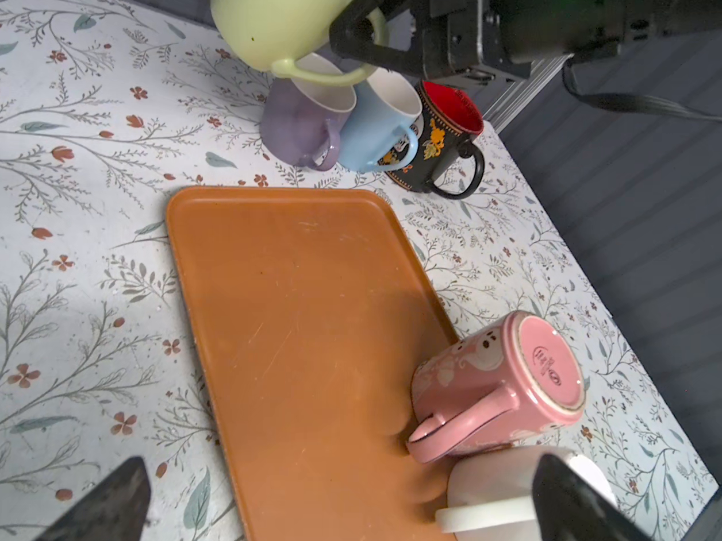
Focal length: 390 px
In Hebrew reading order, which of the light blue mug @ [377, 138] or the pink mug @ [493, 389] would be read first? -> the pink mug
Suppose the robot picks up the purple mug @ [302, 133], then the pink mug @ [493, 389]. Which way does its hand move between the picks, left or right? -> right
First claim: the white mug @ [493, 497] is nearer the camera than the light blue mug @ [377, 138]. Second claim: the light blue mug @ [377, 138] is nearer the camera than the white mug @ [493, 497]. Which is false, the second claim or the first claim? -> the second claim
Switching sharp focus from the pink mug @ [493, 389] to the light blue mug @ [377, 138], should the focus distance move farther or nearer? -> farther
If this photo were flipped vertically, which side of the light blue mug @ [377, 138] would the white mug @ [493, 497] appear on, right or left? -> right
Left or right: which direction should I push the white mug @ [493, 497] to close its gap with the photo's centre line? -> left
